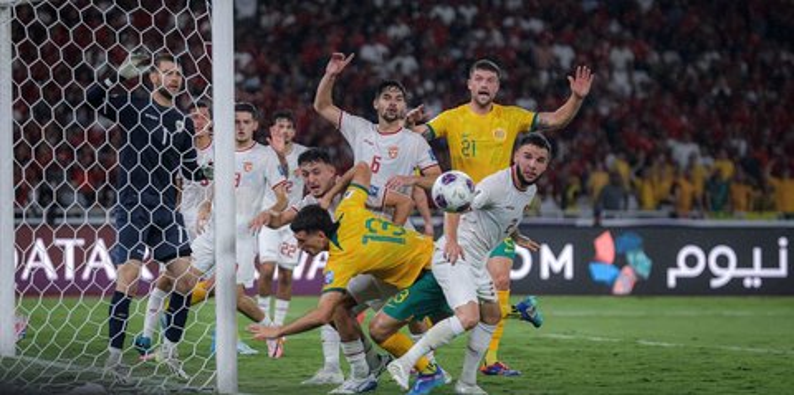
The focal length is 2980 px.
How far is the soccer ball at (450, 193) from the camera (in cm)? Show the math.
Endpoints: (430, 192), (475, 192)
Real size ≈ 23.1 cm
Size in pixels = 475 − 430 = 45 px
Distance from the camera = focal length × real size / size in pixels = 2980 × 23.1 / 45 = 1529.7 cm
